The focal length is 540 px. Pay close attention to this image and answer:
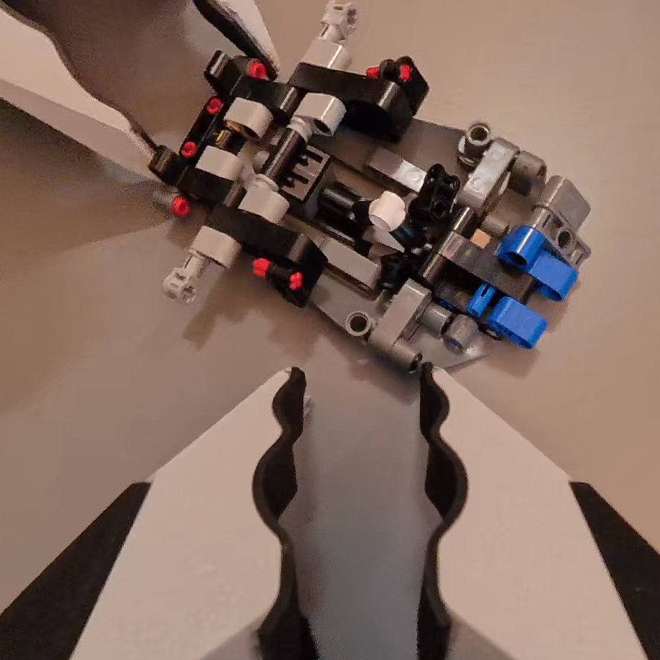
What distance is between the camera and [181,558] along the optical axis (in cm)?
7.4

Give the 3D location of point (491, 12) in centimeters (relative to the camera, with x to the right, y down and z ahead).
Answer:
(5.5, -10.0, 19.7)

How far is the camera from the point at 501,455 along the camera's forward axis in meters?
0.095

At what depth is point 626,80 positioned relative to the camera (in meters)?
0.179

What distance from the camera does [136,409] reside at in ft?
0.586

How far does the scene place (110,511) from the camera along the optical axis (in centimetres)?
8.4

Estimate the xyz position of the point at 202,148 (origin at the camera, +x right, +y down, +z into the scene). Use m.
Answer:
(-0.039, -0.054, 0.187)

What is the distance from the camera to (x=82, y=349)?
190mm

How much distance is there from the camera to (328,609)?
14.5 cm

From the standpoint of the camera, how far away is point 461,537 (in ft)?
0.251

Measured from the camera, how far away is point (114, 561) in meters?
0.075
